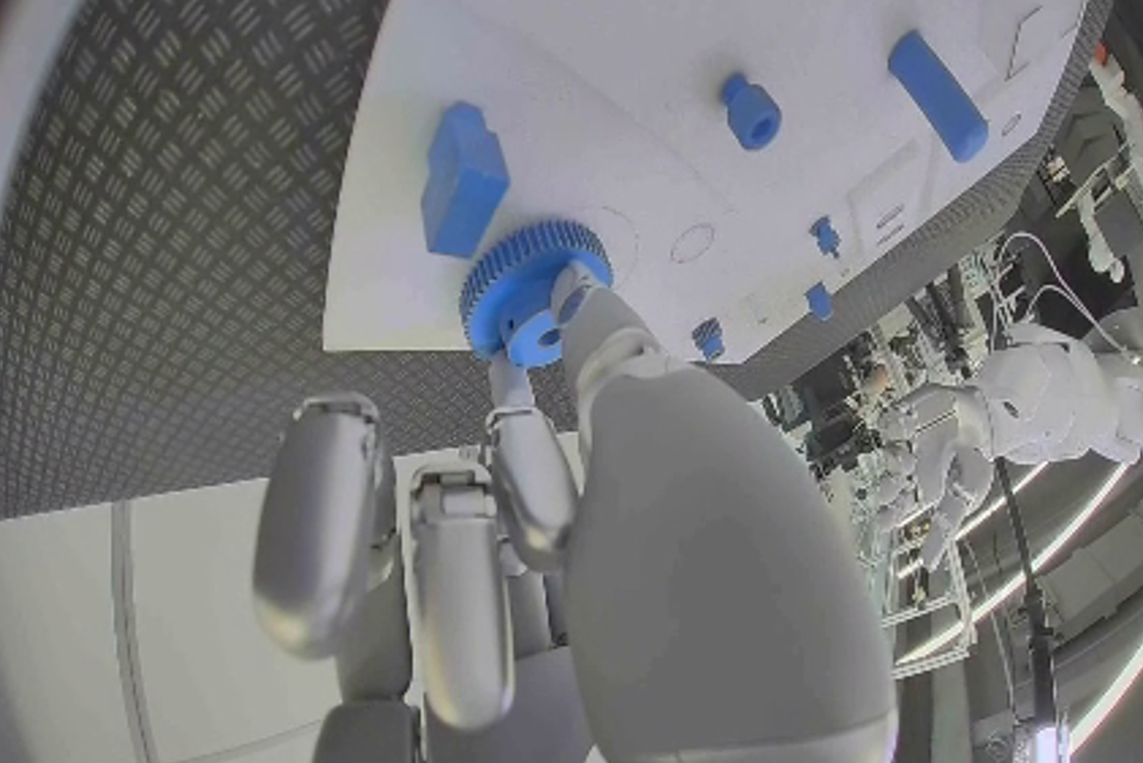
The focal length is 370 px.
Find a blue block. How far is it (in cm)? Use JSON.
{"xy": [465, 180], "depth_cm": 6.4}
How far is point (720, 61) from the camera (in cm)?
7.4
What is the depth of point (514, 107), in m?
0.078
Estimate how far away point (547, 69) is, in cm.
7.2
